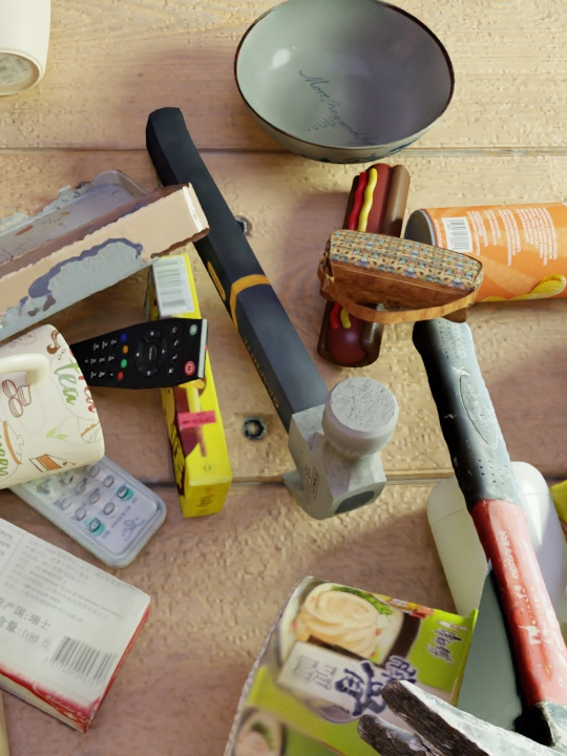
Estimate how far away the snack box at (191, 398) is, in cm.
57.8
